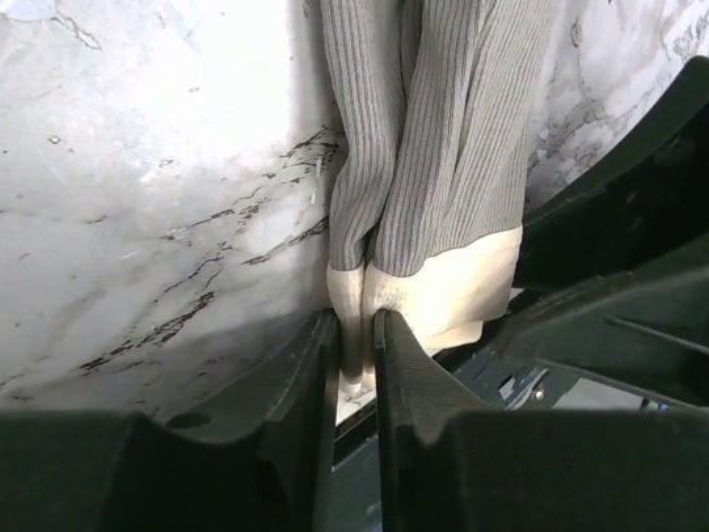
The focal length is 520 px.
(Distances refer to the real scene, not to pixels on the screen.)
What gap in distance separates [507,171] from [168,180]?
0.300 ft

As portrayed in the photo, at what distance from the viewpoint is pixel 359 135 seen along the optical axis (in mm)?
122

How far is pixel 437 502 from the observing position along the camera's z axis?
0.038 metres

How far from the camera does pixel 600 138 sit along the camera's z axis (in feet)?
0.873

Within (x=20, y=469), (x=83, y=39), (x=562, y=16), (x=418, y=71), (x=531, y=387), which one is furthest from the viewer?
(x=531, y=387)

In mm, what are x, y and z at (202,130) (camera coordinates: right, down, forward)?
(-30, -27, 104)

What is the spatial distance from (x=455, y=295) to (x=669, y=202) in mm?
108

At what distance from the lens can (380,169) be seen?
127 mm

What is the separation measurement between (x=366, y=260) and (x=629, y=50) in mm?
207

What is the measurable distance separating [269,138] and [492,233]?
2.95 inches

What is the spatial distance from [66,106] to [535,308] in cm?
13.8

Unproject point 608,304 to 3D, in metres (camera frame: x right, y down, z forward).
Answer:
(0.078, 0.012, 0.154)

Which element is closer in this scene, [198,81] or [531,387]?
[198,81]

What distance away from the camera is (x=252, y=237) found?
0.123 meters

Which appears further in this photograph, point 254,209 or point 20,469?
point 254,209

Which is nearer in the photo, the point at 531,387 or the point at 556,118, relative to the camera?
the point at 556,118

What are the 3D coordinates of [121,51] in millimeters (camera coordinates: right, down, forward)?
(-40, -36, 88)

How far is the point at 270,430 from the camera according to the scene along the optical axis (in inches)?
2.62

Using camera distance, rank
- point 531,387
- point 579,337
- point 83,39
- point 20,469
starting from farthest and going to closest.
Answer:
point 531,387
point 579,337
point 83,39
point 20,469

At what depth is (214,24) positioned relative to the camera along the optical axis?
97 millimetres

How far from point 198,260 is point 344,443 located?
0.112m

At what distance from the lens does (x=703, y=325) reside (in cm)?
16.3

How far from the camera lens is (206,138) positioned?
0.105m
